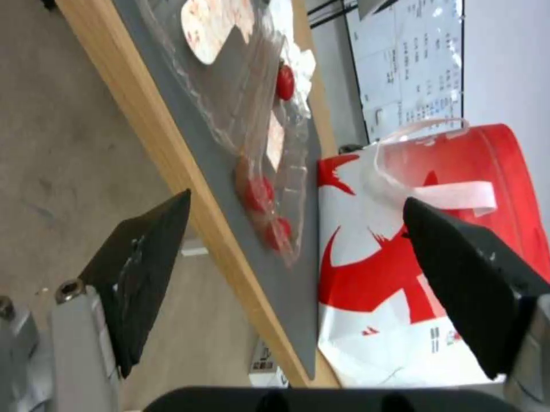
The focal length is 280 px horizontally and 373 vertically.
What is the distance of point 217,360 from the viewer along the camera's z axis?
4.531ft

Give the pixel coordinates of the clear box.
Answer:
(258, 142)

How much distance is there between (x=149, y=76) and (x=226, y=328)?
57.21 inches

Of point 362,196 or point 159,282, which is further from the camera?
point 362,196

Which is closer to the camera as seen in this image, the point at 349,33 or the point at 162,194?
the point at 162,194

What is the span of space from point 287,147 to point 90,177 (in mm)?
827

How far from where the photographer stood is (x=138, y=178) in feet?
3.541

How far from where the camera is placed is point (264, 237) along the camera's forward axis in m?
0.263

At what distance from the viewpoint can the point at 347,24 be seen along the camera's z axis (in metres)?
2.712

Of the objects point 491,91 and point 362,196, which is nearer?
point 362,196

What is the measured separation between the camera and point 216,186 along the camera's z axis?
209 millimetres

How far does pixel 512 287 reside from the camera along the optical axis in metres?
0.074

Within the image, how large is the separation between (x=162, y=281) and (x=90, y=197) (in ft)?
3.121

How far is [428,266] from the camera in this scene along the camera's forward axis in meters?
0.108

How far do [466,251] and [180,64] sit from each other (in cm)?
16.8

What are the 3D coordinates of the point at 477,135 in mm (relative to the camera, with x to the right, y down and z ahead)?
(265, -71, 360)

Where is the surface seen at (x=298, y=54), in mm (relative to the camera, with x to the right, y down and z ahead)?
(38, -182, 438)

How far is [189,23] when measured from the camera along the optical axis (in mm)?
191
